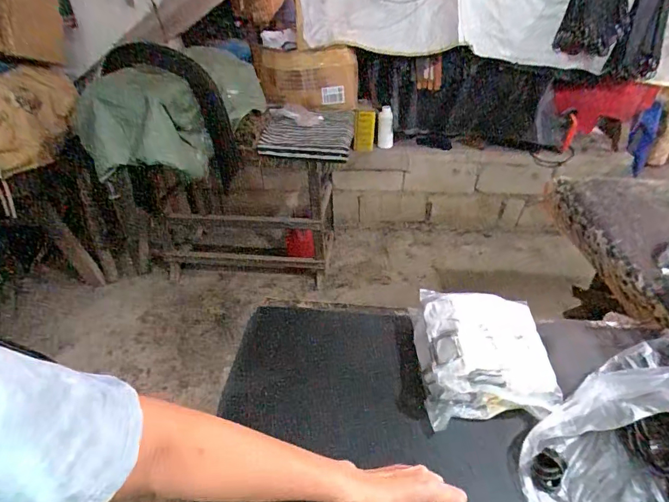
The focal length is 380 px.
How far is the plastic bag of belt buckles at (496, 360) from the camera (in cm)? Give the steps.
Edges: (417, 358), (549, 359)
Physical size: about 20.5 cm
Apparent size = sqrt((549 - 417)^2 + (359 - 358)^2) = 132 px
Depth = focal length * physical size / apparent size = 380 * 20.5 / 132 = 59.0 cm
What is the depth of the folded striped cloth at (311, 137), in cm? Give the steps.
Edges: (262, 130), (353, 137)
Physical size: about 36.4 cm
Apparent size = sqrt((353 - 262)^2 + (137 - 130)^2) = 91 px
Depth = focal length * physical size / apparent size = 380 * 36.4 / 91 = 152.0 cm
